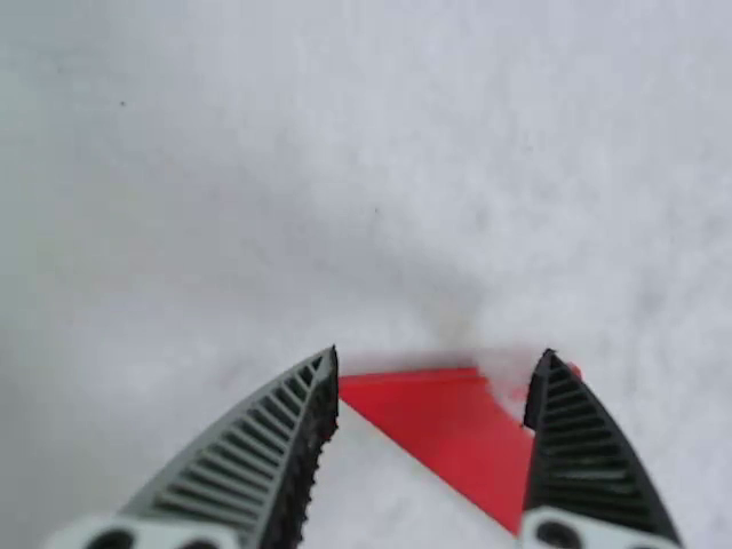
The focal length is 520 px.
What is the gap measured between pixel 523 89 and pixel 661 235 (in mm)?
51

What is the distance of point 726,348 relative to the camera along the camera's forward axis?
137 mm

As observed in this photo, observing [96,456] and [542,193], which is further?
[96,456]

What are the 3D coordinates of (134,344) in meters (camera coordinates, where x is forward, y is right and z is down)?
(0.146, -0.065, 0.019)

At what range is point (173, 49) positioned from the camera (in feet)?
0.426

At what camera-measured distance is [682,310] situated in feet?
0.446

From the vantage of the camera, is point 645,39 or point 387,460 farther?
point 387,460

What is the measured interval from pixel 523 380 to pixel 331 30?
0.104 metres

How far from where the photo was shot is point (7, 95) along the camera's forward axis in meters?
0.134

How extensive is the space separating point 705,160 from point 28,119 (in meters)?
0.173

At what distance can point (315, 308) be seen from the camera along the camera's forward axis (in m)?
0.141

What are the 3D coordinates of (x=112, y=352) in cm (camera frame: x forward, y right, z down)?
(14.6, -7.2, 2.2)

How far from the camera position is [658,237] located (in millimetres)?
133

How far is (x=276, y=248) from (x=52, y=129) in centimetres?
6.6

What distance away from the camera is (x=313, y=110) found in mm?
131

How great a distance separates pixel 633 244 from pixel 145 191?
0.419 feet

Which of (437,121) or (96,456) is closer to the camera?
(437,121)

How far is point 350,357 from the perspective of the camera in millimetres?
143

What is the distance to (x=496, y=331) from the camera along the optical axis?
14.0 cm

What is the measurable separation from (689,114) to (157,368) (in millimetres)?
154

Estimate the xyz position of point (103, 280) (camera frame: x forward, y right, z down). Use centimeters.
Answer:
(14.2, -7.2, 0.1)
